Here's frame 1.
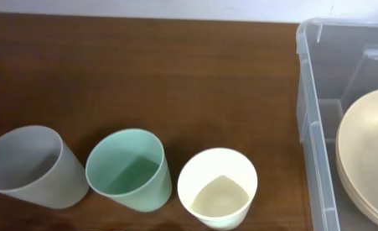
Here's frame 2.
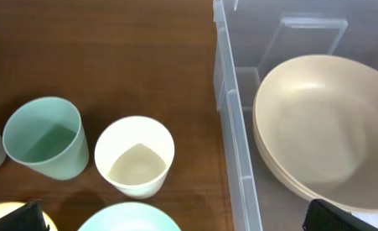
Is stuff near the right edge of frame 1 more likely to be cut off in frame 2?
No.
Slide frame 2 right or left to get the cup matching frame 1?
Right.
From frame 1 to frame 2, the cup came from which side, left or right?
Right.
